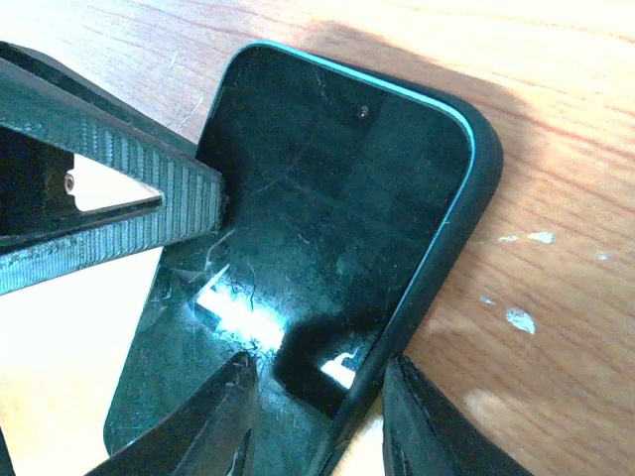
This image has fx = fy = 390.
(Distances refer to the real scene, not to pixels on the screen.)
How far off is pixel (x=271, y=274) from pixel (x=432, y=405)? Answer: 5.2 cm
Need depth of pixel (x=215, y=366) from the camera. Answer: 11.3 cm
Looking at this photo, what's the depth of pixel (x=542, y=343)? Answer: 8.0 cm
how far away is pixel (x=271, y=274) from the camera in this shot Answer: 10.4 cm
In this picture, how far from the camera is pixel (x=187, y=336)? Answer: 11.8 cm
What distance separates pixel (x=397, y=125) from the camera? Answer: 8.6 cm
